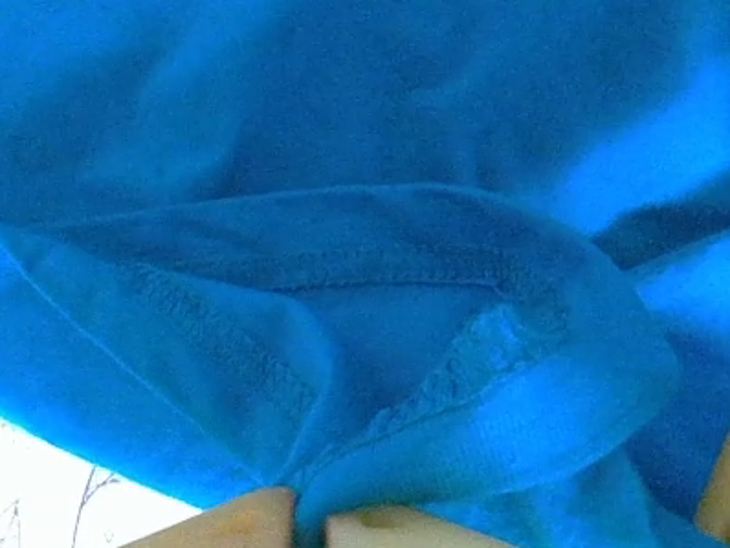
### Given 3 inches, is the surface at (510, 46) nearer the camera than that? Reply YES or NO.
NO

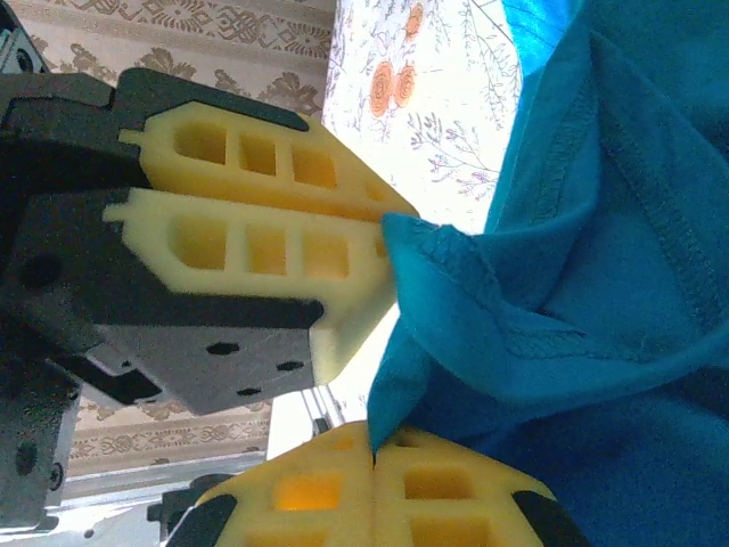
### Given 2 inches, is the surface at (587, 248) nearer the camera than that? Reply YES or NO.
NO

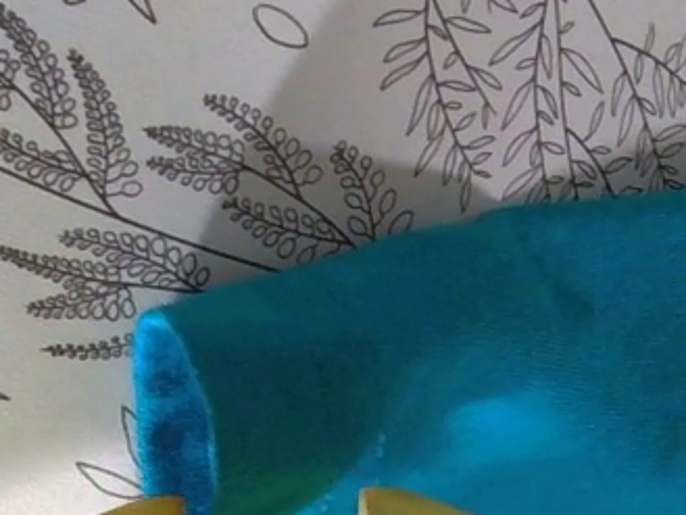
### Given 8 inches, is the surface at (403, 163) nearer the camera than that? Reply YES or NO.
YES

